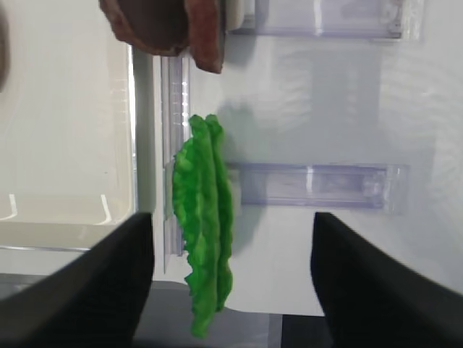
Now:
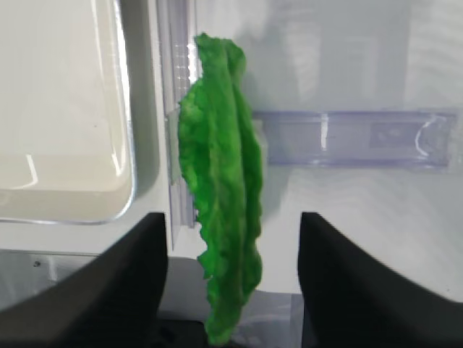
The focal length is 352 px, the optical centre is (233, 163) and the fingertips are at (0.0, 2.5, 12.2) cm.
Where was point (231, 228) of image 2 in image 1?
[209, 249]
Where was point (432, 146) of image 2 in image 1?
[370, 192]
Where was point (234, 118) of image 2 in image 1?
[213, 177]
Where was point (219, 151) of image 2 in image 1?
[203, 198]
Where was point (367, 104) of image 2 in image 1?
[318, 159]
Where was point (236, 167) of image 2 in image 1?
[214, 209]
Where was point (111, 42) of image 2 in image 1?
[124, 111]
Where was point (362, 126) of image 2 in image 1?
[315, 176]
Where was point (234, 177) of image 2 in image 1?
[212, 215]
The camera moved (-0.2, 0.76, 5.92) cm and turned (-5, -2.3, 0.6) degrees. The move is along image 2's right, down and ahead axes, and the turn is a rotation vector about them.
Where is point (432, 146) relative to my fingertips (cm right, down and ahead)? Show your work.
In image 1: (370, 192)
Lens distortion: small
Without the rotation = (370, 192) rotated by (5, 2.3, -0.6) degrees = (386, 160)
Disparity in x = 386 - 432 = -46 px
Pixels from centre = 386 - 233 = 153 px
Depth = (focal length * move right - pixels from centre * move ahead) / disparity = (352 * (-0.2) - 153 * 5.92) / (-46) = (-70.4 - 905.76) / (-46) = -976.16 / (-46) = 21.2 cm
Right of the camera ≈ 11.8 cm
Down from the camera ≈ -1.0 cm
Offset = (right, down, depth) - fingertips = (11.8, -1.0, 21.2) - (0.0, 2.5, 12.2) = (11.8, -3.5, 9.0) cm
If I closed now, would that point be between the fingertips? no
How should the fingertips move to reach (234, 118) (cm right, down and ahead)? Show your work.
In image 1: (213, 177)
Lens distortion: small
Without the rotation = (213, 177) rotated by (5, 2.3, -0.6) degrees = (227, 146)
Disparity in y = 146 - 118 = 28 px
Pixels from centre = 146 - 163 = -17 px
Depth = (focal length * move down - pixels from centre * move ahead) / disparity = (352 * 0.76 - (-17) * 5.92) / 28 = (267.52 - (-100.64)) / 28 = 368.16 / 28 = 13.1 cm
Right of the camera = (x - centre x) * depth / focal length = (234 - 233) * 13.1 / 352 = 0.0 cm
Down from the camera = (y - centre y) * depth / focal length = (118 - 163) * 13.1 / 352 = -1.7 cm
Offset = (right, down, depth) - fingertips = (0.0, -1.7, 13.1) - (0.0, 2.5, 12.2) = (0.0, -4.2, 0.9) cm
If I closed now, would that point be between the fingertips? no
